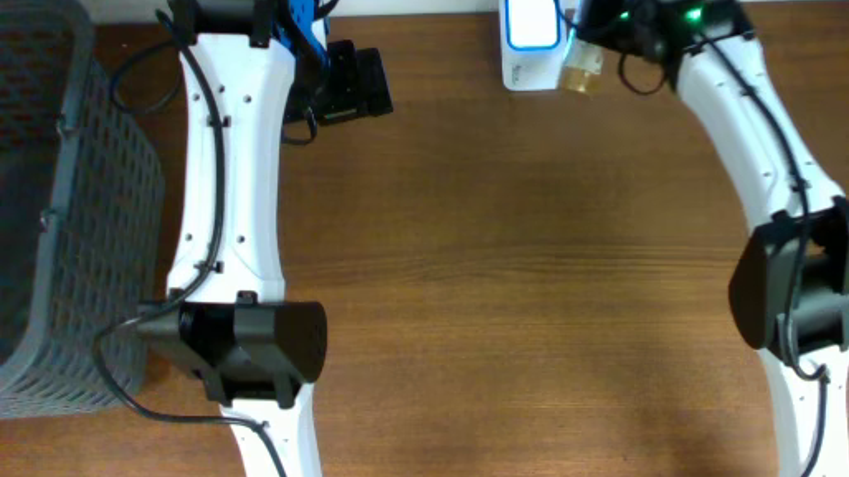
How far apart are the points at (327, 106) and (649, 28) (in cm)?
29.6
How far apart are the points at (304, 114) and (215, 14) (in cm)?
17.9
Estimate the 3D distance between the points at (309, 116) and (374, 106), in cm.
6.0
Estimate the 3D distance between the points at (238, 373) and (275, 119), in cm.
18.8
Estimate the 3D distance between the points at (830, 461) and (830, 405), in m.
0.056
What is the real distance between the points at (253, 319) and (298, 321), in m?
0.047
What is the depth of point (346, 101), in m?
0.677
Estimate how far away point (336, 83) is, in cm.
67.8
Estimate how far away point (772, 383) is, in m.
0.647
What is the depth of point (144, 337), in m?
0.491
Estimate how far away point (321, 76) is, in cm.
63.4
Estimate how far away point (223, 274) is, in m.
0.491
